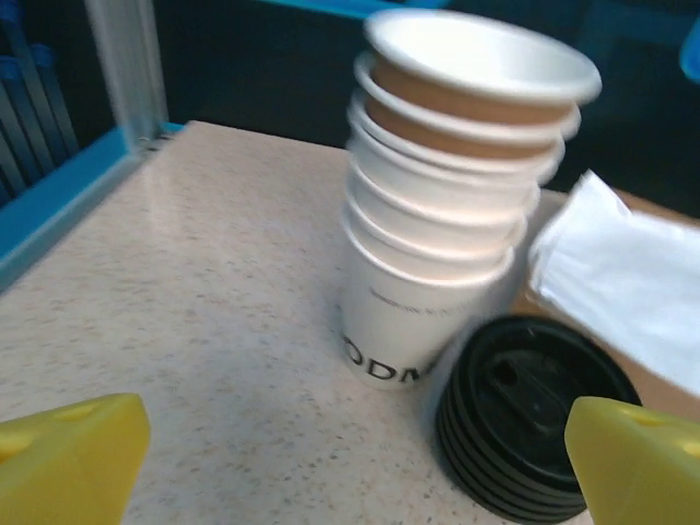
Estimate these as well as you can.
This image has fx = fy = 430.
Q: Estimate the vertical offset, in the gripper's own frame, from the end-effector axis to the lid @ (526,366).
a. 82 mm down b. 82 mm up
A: a. 82 mm down
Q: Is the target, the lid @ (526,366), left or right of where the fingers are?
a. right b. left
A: a. right
